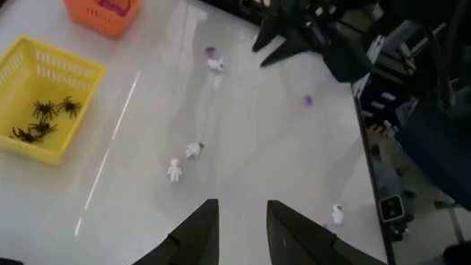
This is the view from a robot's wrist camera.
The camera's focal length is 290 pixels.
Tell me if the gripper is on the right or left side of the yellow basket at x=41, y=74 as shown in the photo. Right.
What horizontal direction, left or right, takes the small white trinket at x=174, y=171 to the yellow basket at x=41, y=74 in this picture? Left.
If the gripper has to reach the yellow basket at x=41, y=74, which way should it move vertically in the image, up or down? Up.
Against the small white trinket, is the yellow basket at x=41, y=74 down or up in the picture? Up.
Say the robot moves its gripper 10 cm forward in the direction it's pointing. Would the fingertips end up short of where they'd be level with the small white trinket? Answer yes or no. Yes.
